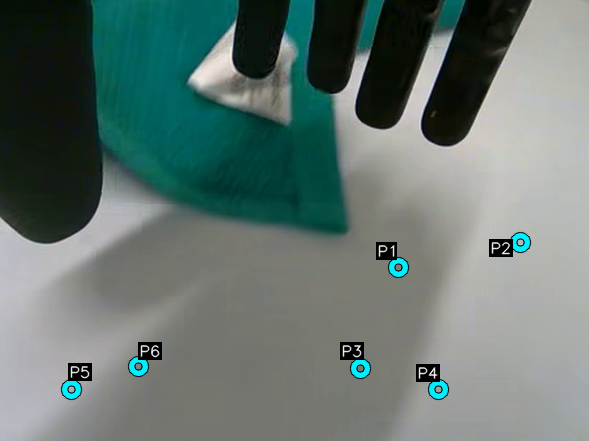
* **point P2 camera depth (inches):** 7.9
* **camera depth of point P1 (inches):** 7.0
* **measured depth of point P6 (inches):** 5.2
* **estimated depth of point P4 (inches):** 6.0
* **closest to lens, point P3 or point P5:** point P5
